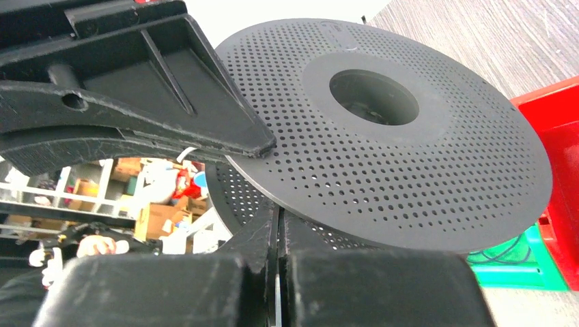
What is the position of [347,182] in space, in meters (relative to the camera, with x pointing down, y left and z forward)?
(0.007, -0.027, 0.128)

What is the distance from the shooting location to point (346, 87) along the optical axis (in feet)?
0.605

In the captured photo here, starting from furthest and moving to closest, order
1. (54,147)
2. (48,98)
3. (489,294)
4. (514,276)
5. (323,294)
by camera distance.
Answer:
(489,294) → (514,276) → (54,147) → (48,98) → (323,294)

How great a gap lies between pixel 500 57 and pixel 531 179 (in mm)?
327

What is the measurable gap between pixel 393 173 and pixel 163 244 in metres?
1.044

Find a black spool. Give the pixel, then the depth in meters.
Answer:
(410, 157), 0.143 meters

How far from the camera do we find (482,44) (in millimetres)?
412

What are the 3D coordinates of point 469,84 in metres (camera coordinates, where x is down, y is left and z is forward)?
(-0.055, -0.122, 0.194)

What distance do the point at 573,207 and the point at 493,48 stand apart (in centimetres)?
22.8

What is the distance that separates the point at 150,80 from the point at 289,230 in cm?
9.7

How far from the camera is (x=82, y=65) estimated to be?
0.128m

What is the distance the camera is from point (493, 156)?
0.155 metres

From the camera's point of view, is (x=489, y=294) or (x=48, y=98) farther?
(x=489, y=294)

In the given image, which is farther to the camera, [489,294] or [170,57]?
[489,294]

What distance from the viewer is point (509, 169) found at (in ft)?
0.492

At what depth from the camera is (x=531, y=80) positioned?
355mm

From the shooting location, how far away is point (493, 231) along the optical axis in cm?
12.4

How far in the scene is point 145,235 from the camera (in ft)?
9.083
